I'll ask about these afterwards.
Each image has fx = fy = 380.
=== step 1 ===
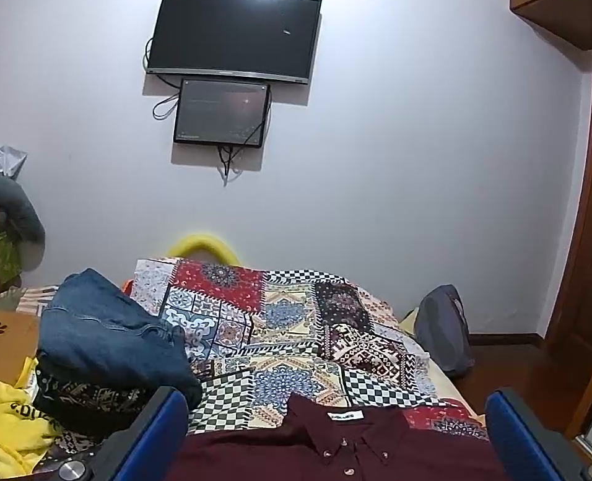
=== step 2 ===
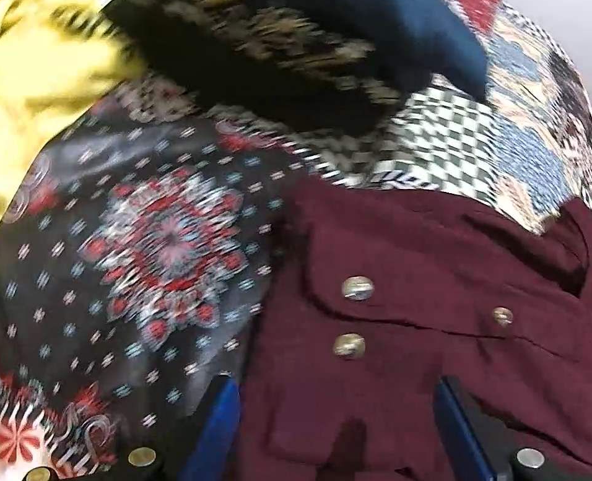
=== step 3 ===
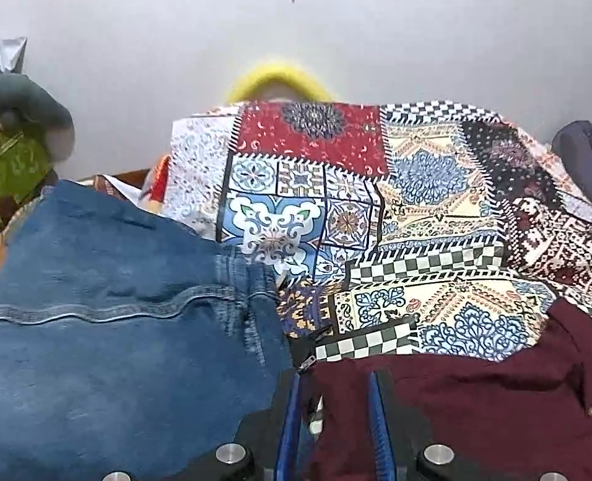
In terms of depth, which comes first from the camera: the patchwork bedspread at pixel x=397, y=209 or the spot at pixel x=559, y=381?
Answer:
spot at pixel x=559, y=381
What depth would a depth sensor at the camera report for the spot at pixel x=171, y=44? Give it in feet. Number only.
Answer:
3.9
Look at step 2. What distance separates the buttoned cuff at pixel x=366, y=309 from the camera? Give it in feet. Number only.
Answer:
0.6
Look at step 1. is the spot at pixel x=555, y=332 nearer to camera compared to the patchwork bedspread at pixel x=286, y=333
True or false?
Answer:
False.
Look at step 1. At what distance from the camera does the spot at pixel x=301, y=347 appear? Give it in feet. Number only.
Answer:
2.7
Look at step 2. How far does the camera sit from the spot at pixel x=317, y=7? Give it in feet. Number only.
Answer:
0.6
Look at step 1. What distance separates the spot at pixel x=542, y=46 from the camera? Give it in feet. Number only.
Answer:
5.8
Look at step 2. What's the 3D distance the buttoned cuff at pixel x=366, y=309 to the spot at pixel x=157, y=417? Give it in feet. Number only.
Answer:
0.4
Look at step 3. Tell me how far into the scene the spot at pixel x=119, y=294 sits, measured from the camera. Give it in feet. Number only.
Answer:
0.9
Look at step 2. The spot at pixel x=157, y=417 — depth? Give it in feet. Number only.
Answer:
0.6
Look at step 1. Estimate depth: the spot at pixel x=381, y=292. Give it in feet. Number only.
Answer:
6.3
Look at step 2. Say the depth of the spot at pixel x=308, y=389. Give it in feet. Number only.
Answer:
0.6
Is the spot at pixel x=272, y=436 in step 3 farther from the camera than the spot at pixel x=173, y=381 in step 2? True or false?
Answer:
False.
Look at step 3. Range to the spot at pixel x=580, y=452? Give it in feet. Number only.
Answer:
0.6
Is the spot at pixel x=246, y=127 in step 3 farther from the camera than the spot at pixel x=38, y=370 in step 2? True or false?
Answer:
True.
